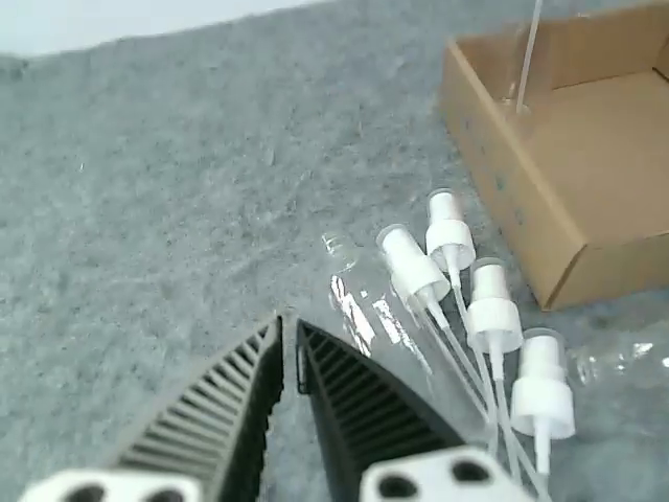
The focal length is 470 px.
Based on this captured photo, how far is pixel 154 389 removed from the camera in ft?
0.807

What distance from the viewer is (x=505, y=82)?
333 mm

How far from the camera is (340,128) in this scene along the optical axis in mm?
351

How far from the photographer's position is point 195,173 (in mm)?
337

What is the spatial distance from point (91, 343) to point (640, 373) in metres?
0.280

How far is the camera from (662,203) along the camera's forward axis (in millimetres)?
280

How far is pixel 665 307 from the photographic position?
23.2cm

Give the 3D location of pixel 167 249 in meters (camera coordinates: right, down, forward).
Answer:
(-0.105, -0.003, 0.298)

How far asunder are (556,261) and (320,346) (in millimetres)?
151

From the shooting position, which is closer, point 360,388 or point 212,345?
point 360,388

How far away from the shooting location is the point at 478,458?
7.7 cm

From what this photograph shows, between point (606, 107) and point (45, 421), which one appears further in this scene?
point (606, 107)

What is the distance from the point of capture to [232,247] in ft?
0.957

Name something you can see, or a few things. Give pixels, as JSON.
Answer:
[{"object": "uncapped side bottle", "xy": [361, 303]}]

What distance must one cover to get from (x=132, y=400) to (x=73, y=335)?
0.058m

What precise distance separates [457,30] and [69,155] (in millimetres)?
344

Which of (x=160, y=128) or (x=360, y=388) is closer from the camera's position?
(x=360, y=388)

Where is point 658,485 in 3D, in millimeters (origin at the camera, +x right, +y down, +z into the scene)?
(130, 92, 187)
